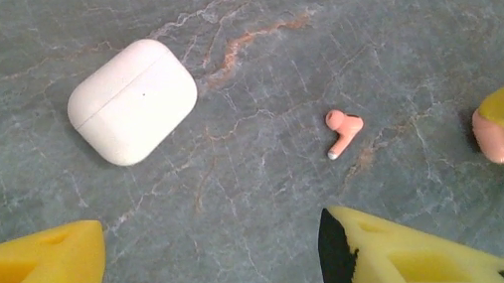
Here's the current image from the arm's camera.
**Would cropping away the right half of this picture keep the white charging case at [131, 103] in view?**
yes

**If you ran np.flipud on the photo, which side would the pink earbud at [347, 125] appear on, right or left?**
right

